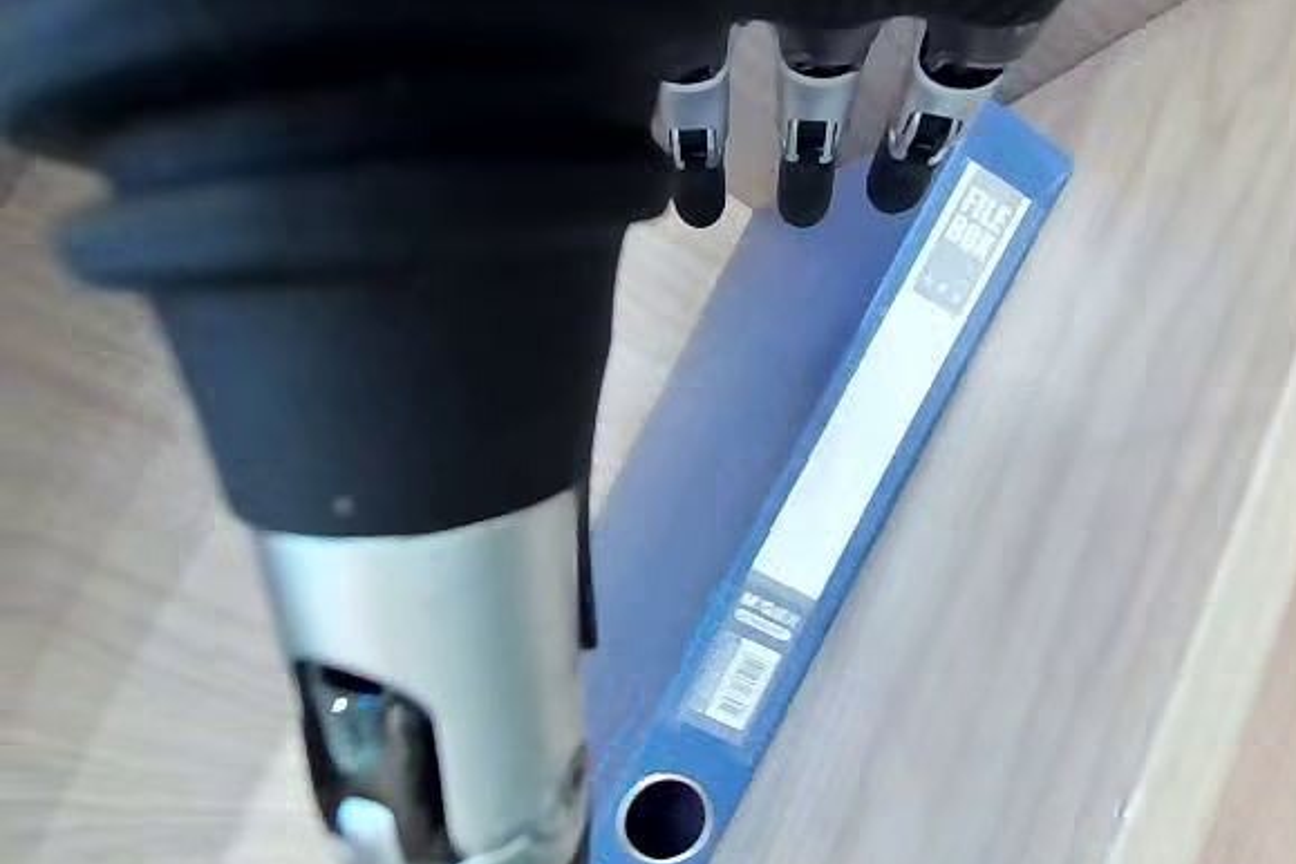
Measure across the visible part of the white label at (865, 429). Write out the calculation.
Real size ≈ 15.4 cm
Endpoints: (783, 583), (999, 181)
Apparent size = √((999 - 783)² + (583 - 181)²) = 456 px
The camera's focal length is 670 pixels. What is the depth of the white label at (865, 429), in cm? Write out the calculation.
Distance = focal length × real size / apparent size = 670 × 15.4 / 456 = 22.6 cm
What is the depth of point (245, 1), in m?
0.043
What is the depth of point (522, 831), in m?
0.071
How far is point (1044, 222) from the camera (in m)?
0.225
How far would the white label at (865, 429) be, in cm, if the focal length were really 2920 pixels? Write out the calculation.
Distance = focal length × real size / apparent size = 2920 × 15.4 / 456 = 98.6 cm
